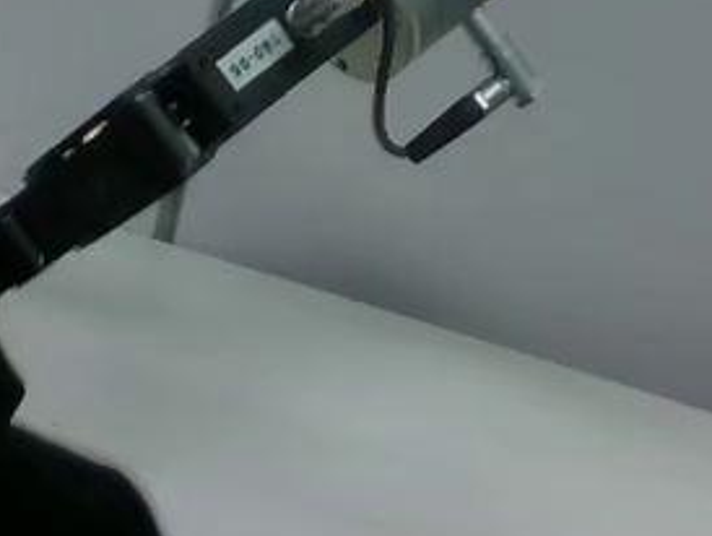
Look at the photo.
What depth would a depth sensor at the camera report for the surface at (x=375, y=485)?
The estimated depth of the surface at (x=375, y=485) from the camera is 616 millimeters.
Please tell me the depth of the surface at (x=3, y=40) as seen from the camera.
Seen from the camera, the surface at (x=3, y=40) lies at a depth of 819 millimeters.
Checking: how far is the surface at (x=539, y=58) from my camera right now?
From where the picture was taken, the surface at (x=539, y=58) is about 803 millimeters away.
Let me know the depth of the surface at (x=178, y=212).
Seen from the camera, the surface at (x=178, y=212) lies at a depth of 834 millimeters.
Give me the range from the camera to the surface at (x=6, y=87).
Looking through the camera, the surface at (x=6, y=87) is about 825 millimeters away.
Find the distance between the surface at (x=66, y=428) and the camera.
Measured from the camera, the surface at (x=66, y=428) is 584 millimeters away.
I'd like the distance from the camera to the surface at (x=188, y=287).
By my estimate, the surface at (x=188, y=287) is 773 millimeters from the camera.
